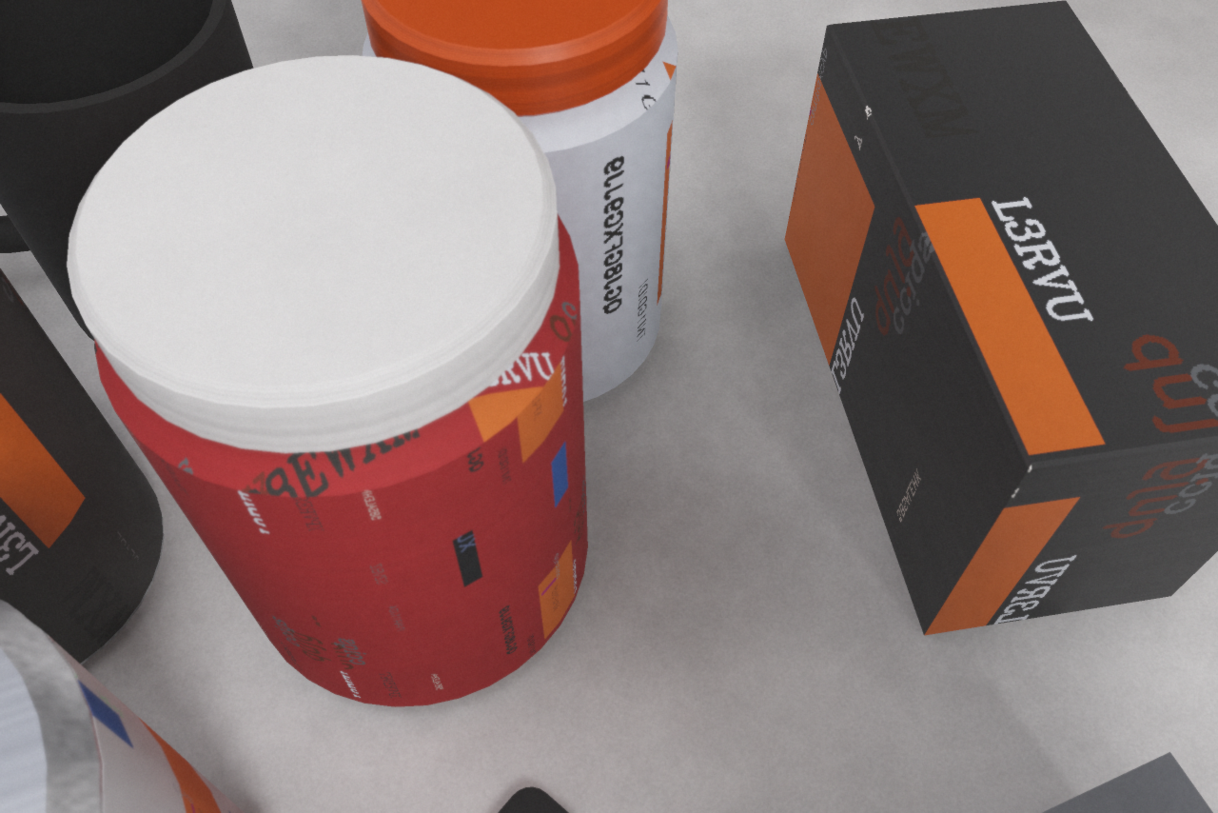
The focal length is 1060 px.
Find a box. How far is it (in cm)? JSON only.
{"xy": [1011, 312], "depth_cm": 19.9}
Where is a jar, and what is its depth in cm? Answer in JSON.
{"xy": [352, 364], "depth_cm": 14.0}
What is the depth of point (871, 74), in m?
0.238
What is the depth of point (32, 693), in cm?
12.0
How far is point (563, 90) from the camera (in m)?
0.192
